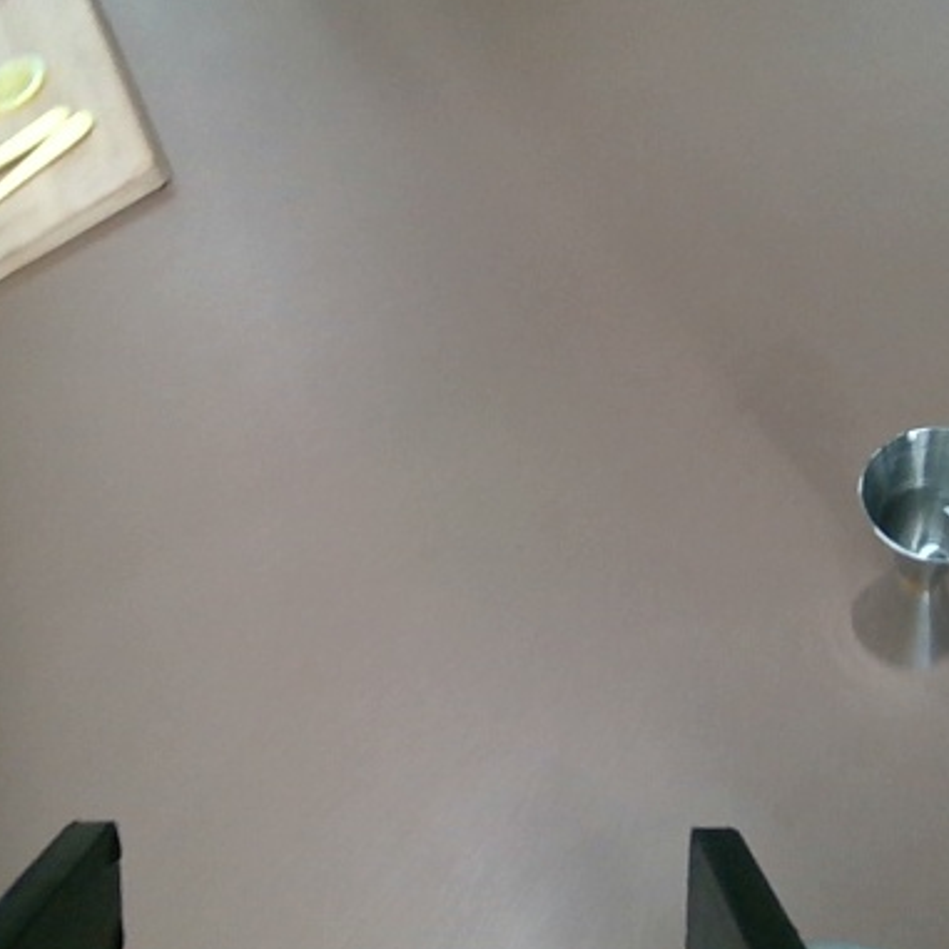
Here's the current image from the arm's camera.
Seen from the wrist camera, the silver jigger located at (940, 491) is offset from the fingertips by 16.3 cm to the right.
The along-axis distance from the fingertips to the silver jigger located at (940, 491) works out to 15.3 cm.
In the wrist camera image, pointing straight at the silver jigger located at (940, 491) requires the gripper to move up.
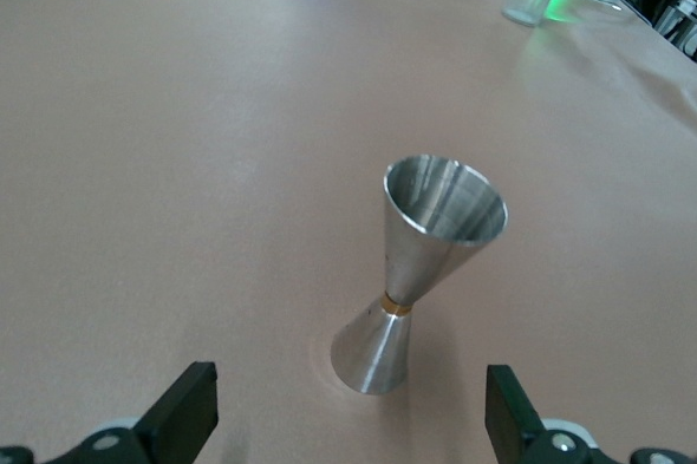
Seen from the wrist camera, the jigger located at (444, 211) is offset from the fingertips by 3.6 cm to the right.
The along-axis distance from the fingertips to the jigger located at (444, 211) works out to 3.1 cm.
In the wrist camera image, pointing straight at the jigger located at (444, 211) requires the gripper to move up.
